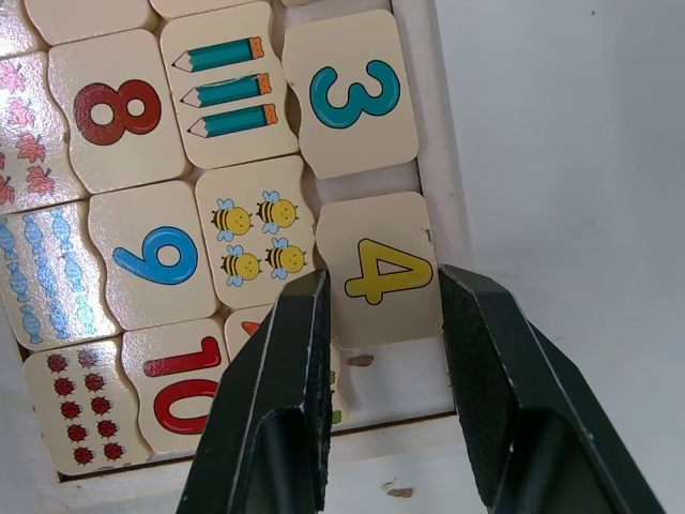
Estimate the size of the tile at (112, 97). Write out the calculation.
Physical span ≈ 3.5 cm
Edge pixels: (97, 39), (135, 186)
Apparent span = √((135 − 97)² + (186 − 39)²) = 152 px
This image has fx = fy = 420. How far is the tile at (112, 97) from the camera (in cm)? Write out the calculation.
Distance from the camera = focal length × physical span / apparent span = 420 × 3.5 / 152 = 9.7 cm
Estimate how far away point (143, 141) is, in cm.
10.1
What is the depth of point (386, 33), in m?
0.097
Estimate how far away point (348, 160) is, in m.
0.102
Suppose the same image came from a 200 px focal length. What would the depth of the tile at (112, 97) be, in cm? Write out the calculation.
Distance from the camera = focal length × physical span / apparent span = 200 × 3.5 / 152 = 4.6 cm
